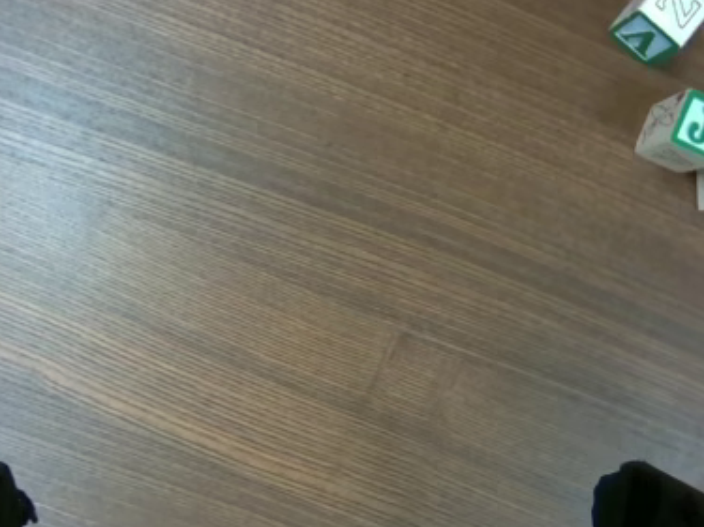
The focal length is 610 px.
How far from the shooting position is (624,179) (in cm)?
34.5

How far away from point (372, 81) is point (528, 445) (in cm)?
21.4

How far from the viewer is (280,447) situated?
0.316 metres

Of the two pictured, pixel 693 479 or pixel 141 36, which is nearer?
pixel 141 36

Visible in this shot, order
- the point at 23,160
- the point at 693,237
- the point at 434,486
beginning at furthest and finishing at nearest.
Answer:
1. the point at 693,237
2. the point at 434,486
3. the point at 23,160

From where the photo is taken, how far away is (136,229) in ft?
1.013

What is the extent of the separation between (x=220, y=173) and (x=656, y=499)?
267 millimetres

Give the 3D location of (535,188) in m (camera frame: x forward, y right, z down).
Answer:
(0.338, 0.099, -0.041)

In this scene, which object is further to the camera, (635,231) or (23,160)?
(635,231)

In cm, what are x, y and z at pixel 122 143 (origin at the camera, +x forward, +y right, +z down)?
(30.9, -11.8, -6.2)

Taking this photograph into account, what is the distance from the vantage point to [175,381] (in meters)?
0.310

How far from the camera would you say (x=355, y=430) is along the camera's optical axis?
0.322m

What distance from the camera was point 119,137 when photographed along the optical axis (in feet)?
1.013

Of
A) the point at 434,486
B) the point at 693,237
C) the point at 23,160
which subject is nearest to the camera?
the point at 23,160

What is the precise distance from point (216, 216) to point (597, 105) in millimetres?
216

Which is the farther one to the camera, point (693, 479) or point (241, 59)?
point (693, 479)

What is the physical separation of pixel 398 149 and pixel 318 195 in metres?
0.050

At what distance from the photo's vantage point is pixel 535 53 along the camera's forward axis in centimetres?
34.0

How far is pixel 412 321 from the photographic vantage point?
0.327 metres

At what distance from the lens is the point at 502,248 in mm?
335

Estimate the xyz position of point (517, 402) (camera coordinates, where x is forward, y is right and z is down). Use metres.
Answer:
(0.334, 0.089, 0.076)

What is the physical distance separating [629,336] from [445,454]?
0.398 ft

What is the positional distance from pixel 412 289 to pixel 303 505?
0.420 ft
